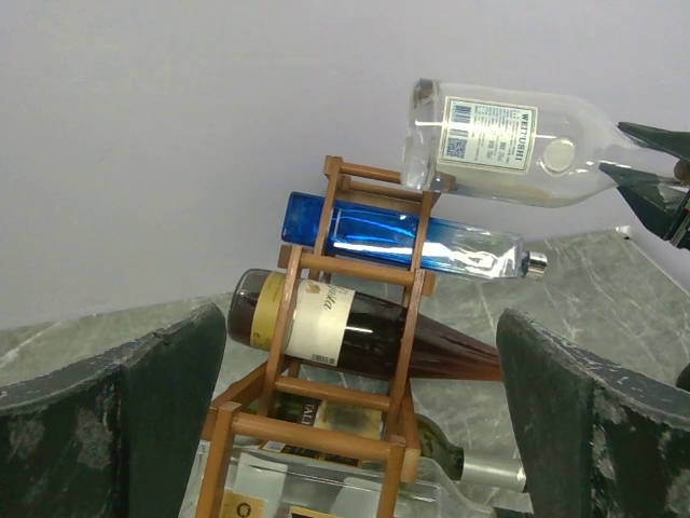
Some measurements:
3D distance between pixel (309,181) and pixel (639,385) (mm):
546
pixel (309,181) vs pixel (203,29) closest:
pixel (203,29)
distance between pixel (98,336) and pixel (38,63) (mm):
316
